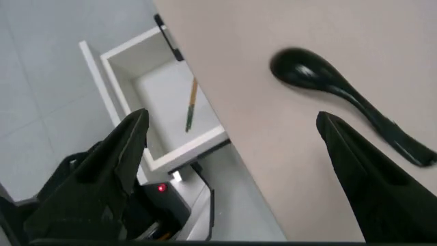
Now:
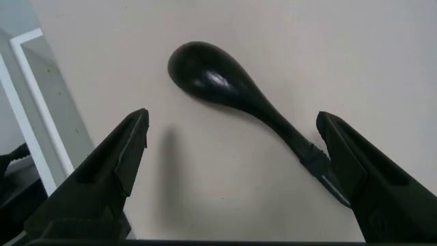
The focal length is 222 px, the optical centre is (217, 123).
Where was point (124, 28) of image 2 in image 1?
[234, 39]
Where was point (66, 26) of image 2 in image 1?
[195, 41]
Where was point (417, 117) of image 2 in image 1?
out of view
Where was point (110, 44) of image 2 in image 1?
[226, 51]
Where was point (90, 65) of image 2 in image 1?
[214, 66]
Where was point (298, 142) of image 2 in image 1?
[373, 114]
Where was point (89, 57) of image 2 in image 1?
[213, 61]
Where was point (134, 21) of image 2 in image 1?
[240, 33]
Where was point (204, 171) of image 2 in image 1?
[302, 137]
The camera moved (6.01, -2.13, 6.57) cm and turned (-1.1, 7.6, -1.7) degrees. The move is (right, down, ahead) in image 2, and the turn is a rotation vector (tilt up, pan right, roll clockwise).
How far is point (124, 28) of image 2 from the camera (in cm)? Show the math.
Match in image 1: (234, 39)
Lens distortion: small
Corrected for the turn = (234, 39) rotated by (1.1, -7.6, 1.7) degrees = (207, 34)
Shift in x = 207 − 124 = 83 px
Pixels from centre = 207 − 217 = -10 px
Depth = (focal length × move right − pixels from centre × move ahead) ÷ shift = (222 × 6.01 − (-10) × 6.57) ÷ 83 = (1334.22 − (-65.7)) ÷ 83 = 1399.92 ÷ 83 = 16.9 cm
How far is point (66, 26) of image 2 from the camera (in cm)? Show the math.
Match in image 1: (195, 41)
Lens distortion: small
Corrected for the turn = (195, 41) rotated by (1.1, -7.6, 1.7) degrees = (167, 33)
Shift in x = 167 − 66 = 101 px
Pixels from centre = 167 − 217 = -50 px
Depth = (focal length × move right − pixels from centre × move ahead) ÷ shift = (222 × 6.01 − (-50) × 6.57) ÷ 101 = (1334.22 − (-328.5)) ÷ 101 = 1662.72 ÷ 101 = 16.5 cm
